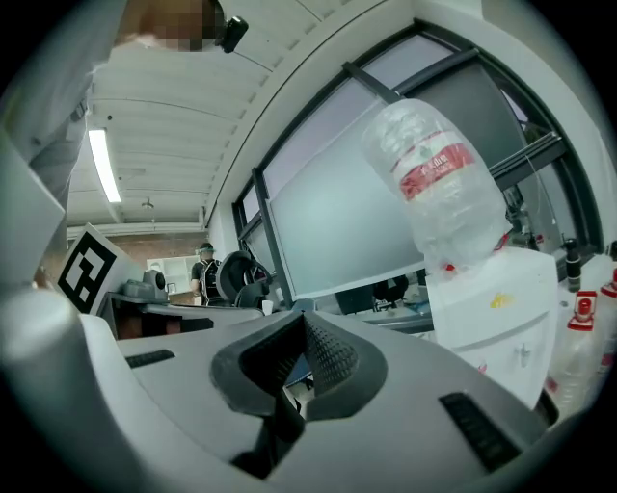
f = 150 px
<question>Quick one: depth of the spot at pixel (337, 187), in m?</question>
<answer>Roughly 1.15 meters.</answer>
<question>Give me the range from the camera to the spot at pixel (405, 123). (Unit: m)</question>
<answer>The depth is 0.25 meters.</answer>
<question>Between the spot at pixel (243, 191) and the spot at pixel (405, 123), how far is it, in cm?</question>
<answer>Somewhere around 251 centimeters.</answer>
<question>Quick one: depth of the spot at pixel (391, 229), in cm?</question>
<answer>Approximately 89 centimeters.</answer>
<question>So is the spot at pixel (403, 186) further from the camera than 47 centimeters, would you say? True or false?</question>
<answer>false</answer>
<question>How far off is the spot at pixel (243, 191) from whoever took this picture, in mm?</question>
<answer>Roughly 2325 millimeters.</answer>
